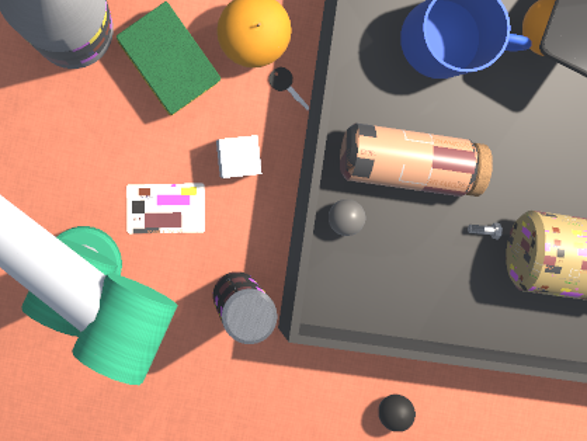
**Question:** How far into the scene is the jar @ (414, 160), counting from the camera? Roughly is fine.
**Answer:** 93 cm

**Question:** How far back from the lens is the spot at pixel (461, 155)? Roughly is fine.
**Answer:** 94 cm

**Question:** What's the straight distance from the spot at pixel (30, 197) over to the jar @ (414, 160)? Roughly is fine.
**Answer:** 41 cm

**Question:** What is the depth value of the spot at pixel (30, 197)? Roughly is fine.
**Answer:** 93 cm

